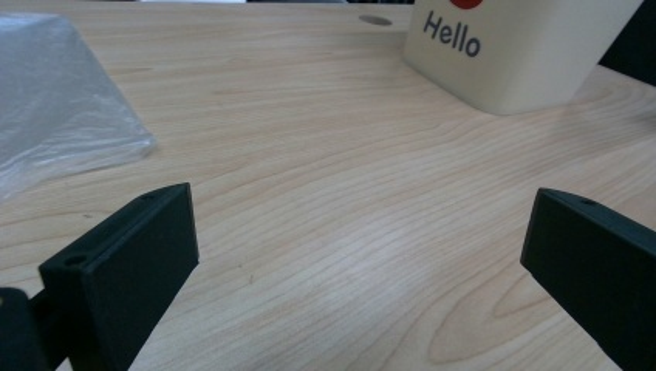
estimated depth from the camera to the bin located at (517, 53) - 26.4 cm.
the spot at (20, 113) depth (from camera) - 20.2 cm.
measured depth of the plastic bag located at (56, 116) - 20.5 cm.
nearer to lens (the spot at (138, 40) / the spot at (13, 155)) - The spot at (13, 155).
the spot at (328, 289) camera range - 14.2 cm.
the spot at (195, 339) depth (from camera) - 12.0 cm.
